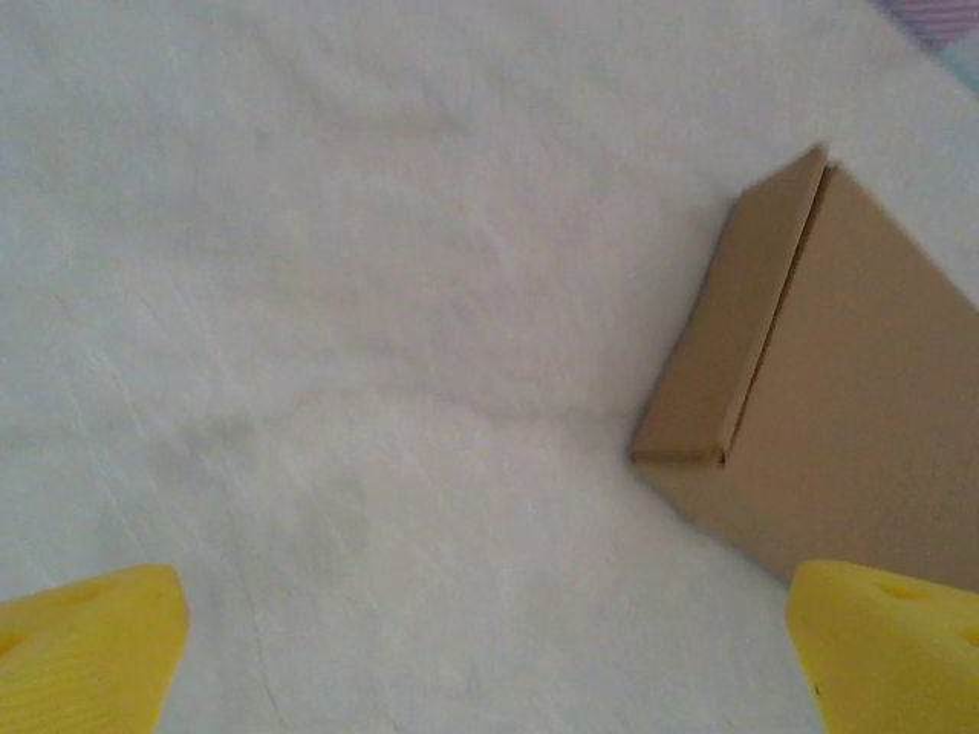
To grasp the paper box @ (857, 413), the jaws have to slide right.
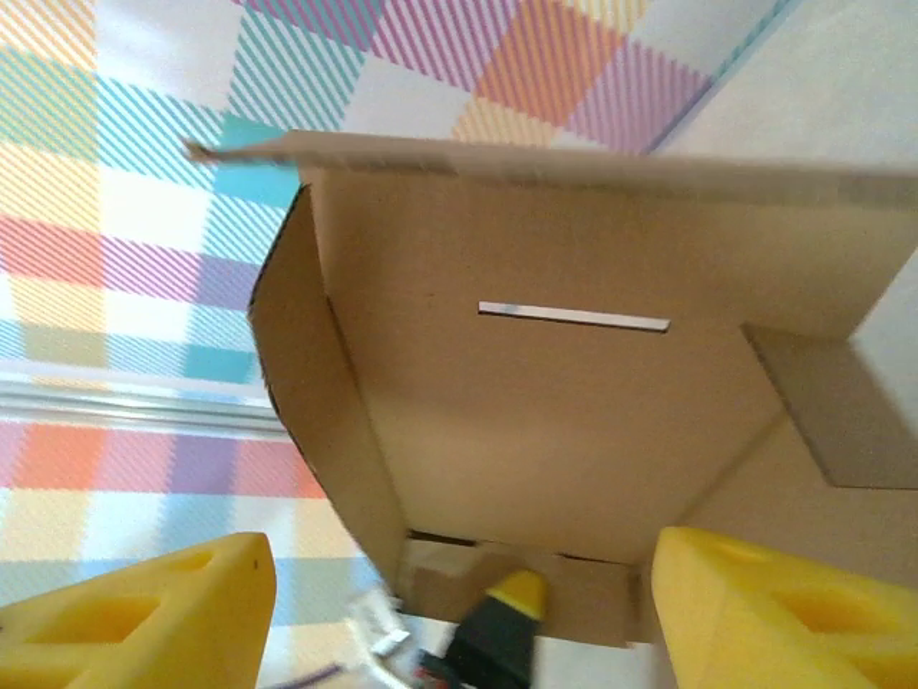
To grasp the box @ (560, 416), the jaws have to slide right.
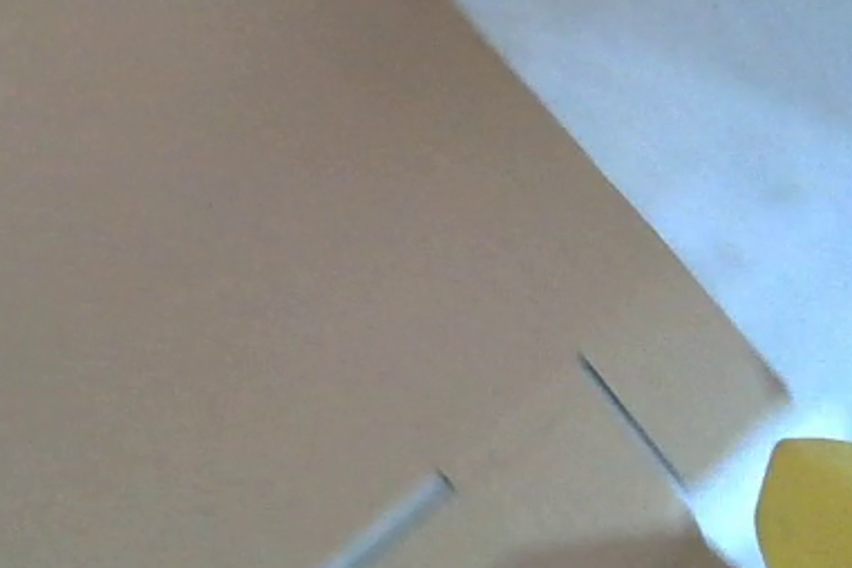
To grasp the paper box @ (57, 177), the jaws have to slide left.
